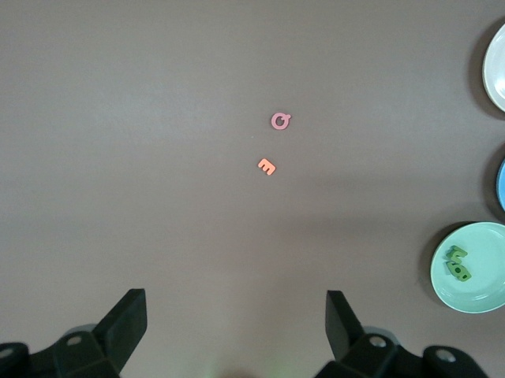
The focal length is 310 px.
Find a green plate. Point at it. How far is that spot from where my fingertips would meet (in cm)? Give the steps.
Where the fingertips would meet: pixel (235, 307), depth ~ 16.4 cm
Green plate: pixel (485, 292), depth ~ 65.1 cm
Forward = object depth - fingertip depth = 65.1 - 16.4 = 48.7 cm
Right of the fingertips ~ 50.5 cm
Down from the fingertips ~ 15.3 cm
Distance = sqrt(forward**2 + right**2 + down**2) = sqrt(48.7**2 + 50.5**2 + 15.3**2) = 71.8 cm
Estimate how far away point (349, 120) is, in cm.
60.0
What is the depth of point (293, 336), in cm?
68.0
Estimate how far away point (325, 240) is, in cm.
64.1
